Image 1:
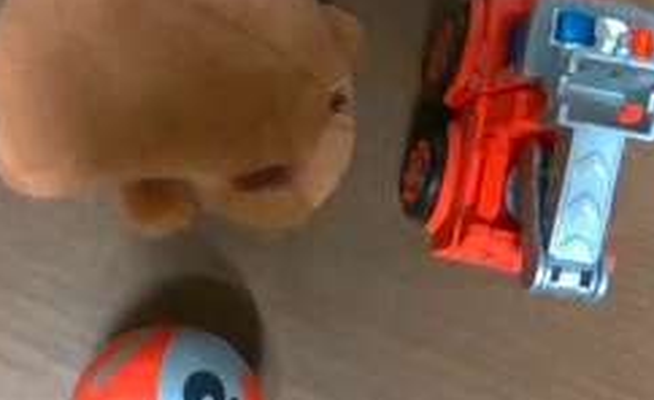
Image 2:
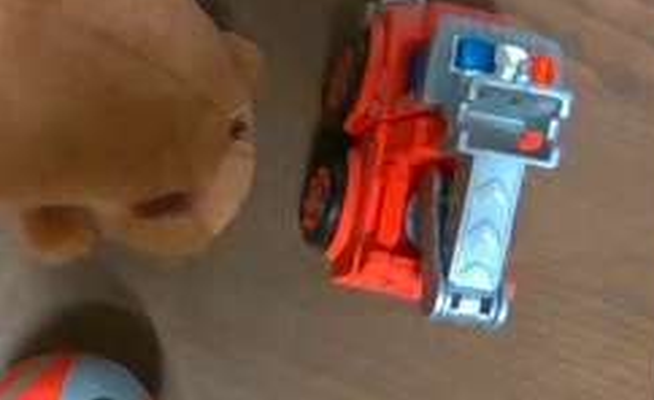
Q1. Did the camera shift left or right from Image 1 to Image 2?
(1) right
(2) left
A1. (1)

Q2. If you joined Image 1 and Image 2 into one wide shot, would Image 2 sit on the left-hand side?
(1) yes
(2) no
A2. (2)

